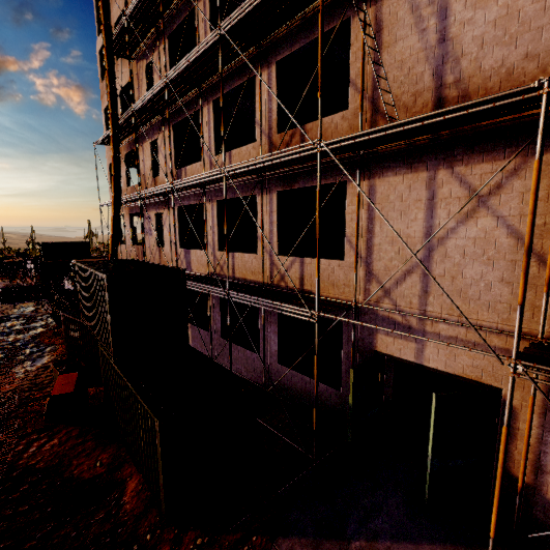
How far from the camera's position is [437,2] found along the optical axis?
7191 mm

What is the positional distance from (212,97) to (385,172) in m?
9.00

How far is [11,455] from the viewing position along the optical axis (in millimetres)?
9379

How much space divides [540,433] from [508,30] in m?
7.51

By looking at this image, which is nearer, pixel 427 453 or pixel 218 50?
pixel 427 453

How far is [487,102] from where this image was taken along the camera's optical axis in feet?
17.6

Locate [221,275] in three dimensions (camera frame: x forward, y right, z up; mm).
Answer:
(14694, -2421, -19)

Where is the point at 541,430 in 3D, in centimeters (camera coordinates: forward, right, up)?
(638, 506, -297)

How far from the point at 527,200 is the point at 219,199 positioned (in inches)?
424

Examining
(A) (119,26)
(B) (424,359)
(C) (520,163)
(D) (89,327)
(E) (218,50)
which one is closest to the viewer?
(C) (520,163)

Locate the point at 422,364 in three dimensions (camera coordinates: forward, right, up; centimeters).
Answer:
(805, 354, -216)

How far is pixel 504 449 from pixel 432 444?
6.01 ft

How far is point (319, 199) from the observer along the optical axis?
7752mm

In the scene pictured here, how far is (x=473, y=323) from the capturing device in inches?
281

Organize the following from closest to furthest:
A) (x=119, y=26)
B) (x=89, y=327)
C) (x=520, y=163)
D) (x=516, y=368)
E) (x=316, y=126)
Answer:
(x=516, y=368)
(x=520, y=163)
(x=316, y=126)
(x=89, y=327)
(x=119, y=26)

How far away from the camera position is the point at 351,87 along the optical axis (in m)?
8.89

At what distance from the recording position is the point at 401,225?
8164 mm

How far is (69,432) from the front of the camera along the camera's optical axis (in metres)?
10.4

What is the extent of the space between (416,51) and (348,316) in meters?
6.49

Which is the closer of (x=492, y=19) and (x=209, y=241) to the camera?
(x=492, y=19)

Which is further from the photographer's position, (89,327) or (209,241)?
(209,241)

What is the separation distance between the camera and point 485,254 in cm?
688

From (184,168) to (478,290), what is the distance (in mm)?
13846
